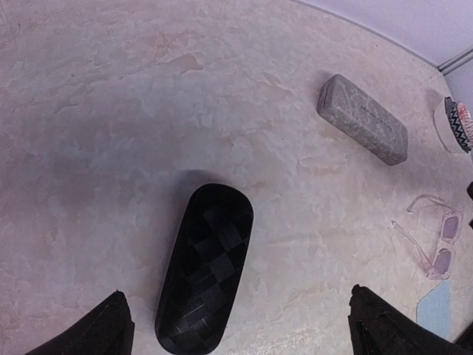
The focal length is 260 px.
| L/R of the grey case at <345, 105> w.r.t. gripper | right |
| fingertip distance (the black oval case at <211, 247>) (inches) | 4.6 |
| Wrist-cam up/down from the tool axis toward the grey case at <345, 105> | up |
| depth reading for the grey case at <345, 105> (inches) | 12.3 |
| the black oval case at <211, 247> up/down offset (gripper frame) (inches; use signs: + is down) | 2.2 |
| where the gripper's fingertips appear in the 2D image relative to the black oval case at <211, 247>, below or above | below |
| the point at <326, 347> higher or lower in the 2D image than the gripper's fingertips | lower |
